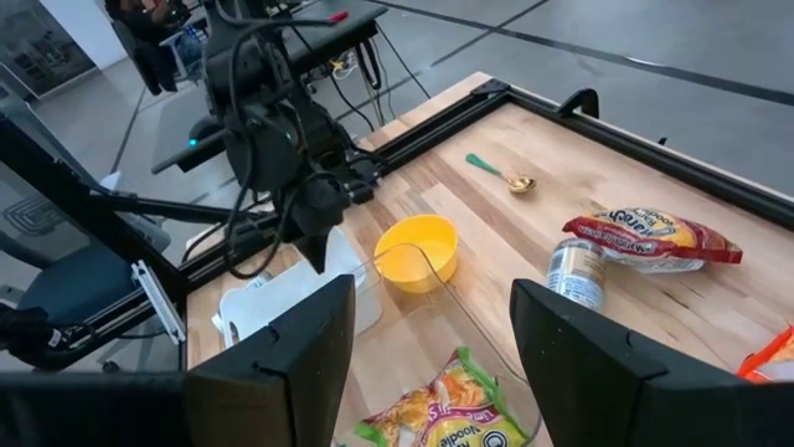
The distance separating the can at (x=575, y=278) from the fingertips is 14.1 in.
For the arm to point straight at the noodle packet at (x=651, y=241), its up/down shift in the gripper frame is 4.0 in down.
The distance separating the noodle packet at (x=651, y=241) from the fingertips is 15.0 in.
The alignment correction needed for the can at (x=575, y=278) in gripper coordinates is 6.9 in right and 5.7 in down.
